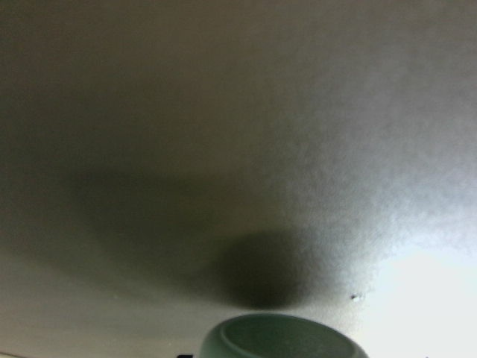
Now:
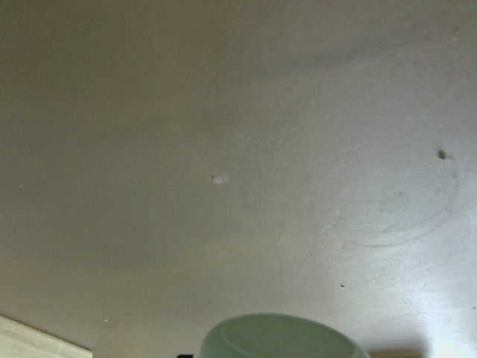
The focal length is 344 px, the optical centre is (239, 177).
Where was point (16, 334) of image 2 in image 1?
out of view
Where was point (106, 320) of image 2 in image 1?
out of view
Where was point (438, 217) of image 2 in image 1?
out of view
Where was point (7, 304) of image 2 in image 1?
out of view
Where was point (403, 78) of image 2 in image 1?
out of view
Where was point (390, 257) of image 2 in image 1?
out of view
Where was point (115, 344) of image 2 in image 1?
out of view
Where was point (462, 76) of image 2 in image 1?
out of view
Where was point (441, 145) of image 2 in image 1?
out of view
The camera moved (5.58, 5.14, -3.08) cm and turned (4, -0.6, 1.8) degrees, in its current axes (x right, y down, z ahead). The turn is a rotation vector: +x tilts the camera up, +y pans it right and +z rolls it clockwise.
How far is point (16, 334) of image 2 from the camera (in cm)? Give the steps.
Same point in image 1: out of view, so can't triangulate
Depth by eye ≈ 29.6 cm
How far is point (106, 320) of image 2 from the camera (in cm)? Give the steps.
Same point in image 1: out of view, so can't triangulate
Depth by eye ≈ 29.7 cm
